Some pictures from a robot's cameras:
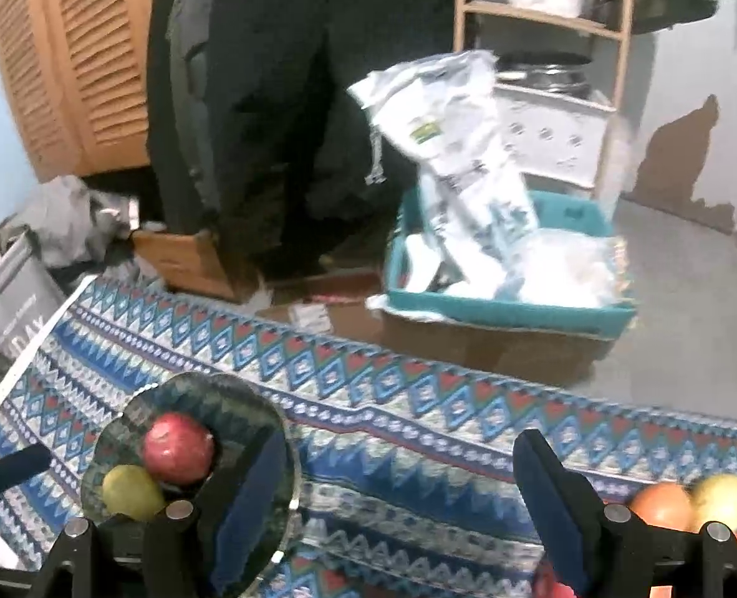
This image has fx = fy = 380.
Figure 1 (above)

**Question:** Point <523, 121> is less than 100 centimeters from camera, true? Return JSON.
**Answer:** {"value": true}

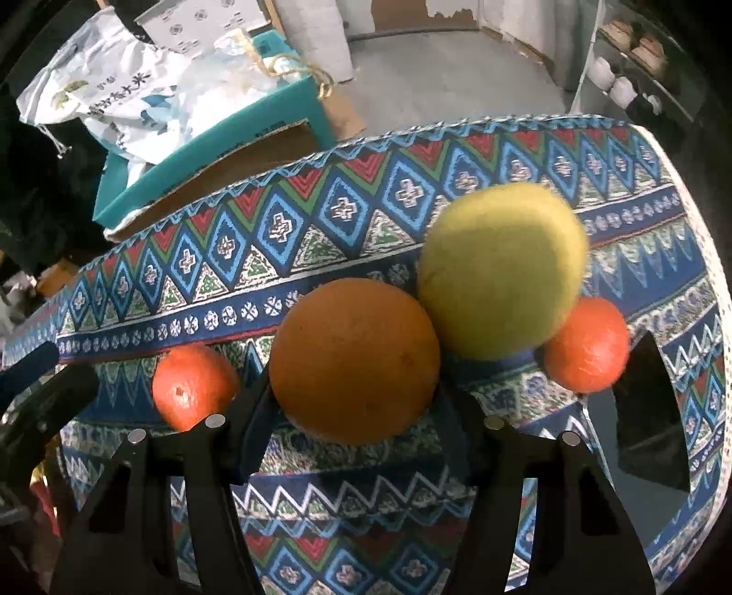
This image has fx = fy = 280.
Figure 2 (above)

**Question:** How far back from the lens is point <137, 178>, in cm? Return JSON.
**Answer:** {"value_cm": 31.6}

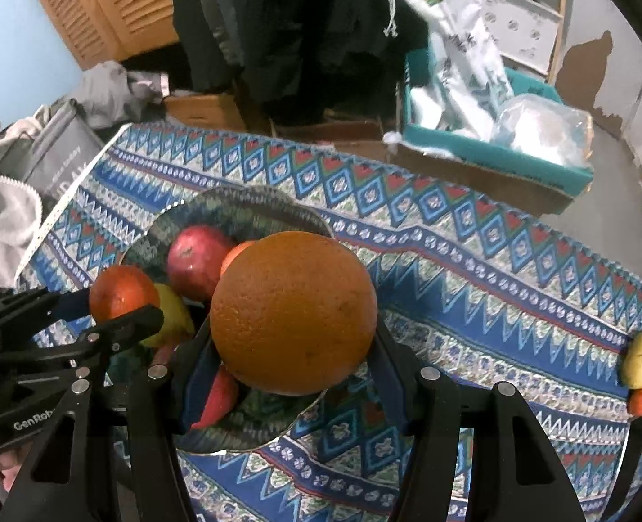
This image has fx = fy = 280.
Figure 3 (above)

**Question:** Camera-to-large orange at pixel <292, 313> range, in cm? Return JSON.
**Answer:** {"value_cm": 8.2}

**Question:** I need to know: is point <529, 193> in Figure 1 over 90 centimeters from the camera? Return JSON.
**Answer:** {"value": false}

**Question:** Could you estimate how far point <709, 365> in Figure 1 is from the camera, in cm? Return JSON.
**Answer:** {"value_cm": 73.3}

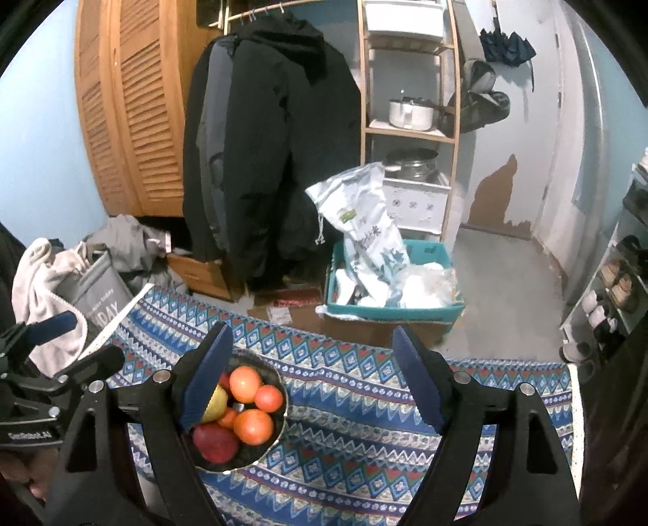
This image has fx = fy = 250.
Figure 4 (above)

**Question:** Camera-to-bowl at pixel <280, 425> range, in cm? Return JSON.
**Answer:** {"value_cm": 32.1}

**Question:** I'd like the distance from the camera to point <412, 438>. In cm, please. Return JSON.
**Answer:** {"value_cm": 31.5}

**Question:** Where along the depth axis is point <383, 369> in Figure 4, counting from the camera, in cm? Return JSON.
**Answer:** {"value_cm": 41.3}

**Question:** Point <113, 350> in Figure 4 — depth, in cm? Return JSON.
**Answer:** {"value_cm": 10.7}

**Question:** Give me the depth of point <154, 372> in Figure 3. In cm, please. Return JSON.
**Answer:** {"value_cm": 6.9}

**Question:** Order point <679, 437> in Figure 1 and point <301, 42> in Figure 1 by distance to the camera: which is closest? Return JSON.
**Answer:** {"value": "point <679, 437> in Figure 1"}

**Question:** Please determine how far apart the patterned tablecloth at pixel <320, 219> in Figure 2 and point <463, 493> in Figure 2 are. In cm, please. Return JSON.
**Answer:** {"value_cm": 16.4}

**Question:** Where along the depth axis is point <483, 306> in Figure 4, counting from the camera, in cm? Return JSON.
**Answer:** {"value_cm": 95.6}

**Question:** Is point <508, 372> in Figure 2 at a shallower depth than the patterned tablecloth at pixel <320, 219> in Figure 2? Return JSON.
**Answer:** {"value": true}

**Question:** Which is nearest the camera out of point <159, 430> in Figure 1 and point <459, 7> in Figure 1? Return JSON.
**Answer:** {"value": "point <159, 430> in Figure 1"}

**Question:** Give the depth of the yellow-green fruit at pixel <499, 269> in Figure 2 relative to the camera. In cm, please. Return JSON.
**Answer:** {"value_cm": 8.4}

